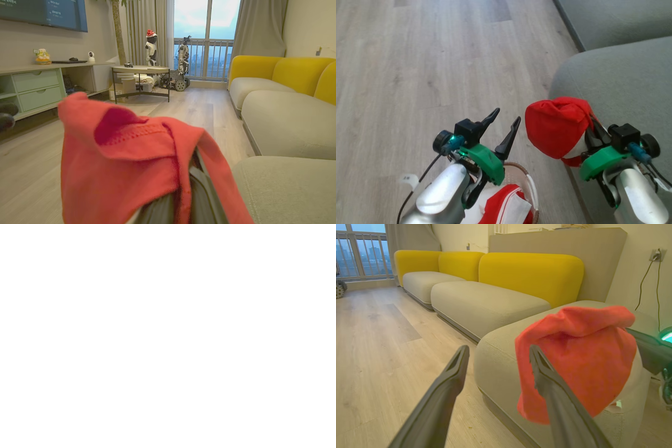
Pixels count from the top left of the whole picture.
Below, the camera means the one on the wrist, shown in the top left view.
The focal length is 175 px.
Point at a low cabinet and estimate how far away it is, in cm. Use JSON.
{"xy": [34, 87], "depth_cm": 139.5}
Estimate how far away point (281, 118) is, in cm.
89.9
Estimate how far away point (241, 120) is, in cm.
184.9
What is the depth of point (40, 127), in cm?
154.3
